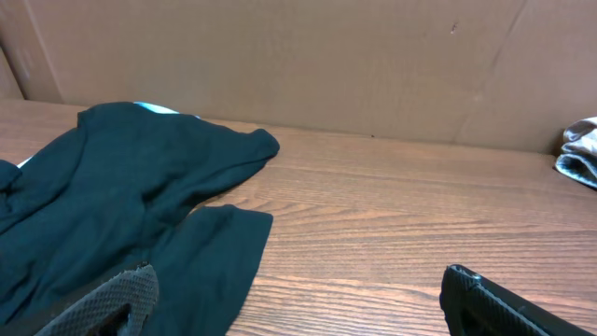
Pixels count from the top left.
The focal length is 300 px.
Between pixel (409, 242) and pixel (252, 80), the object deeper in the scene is pixel (252, 80).
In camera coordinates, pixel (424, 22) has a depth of 0.502 meters.
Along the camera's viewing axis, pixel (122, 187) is 0.322 meters out.
